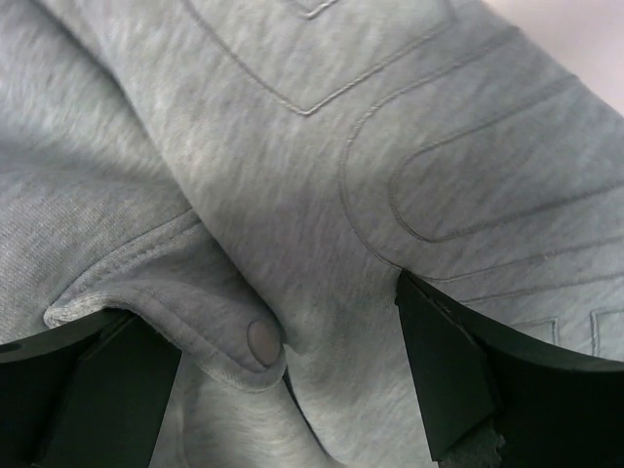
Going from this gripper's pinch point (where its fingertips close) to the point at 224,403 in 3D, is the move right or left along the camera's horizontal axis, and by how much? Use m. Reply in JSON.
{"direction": "left", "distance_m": 0.028}

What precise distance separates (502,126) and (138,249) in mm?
122

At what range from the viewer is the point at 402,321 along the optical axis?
5.72 inches

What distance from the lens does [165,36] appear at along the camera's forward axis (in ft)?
0.39

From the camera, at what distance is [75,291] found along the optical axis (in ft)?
0.38

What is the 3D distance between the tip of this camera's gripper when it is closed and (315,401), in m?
0.06

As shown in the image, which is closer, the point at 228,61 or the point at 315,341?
the point at 228,61

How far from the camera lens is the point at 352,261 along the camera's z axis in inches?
5.51

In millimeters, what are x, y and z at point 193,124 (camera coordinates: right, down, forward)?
(-39, -38, 126)

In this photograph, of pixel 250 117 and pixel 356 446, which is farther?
pixel 356 446

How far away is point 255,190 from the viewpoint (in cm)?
13.2

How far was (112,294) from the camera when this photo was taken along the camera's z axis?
0.10 metres

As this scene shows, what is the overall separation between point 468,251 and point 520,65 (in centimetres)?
5.9

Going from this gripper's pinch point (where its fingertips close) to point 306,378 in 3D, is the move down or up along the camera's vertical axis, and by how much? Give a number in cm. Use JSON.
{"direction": "down", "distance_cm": 4.2}

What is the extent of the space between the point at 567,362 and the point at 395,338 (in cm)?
8.8

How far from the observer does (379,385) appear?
160 millimetres

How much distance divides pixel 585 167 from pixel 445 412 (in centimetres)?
8.6

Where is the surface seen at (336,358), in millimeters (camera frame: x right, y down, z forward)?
(10, 49, 157)

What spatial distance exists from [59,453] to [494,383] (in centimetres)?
8.6

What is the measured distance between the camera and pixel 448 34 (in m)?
0.11

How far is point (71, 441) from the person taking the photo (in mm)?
75

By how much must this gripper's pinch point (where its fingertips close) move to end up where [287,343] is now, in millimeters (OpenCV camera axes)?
(-4, 24, 1)

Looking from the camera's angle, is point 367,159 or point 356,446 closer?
point 367,159

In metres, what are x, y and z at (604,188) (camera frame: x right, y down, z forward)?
(0.091, -0.016, 0.118)

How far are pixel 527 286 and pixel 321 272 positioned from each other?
0.07 meters
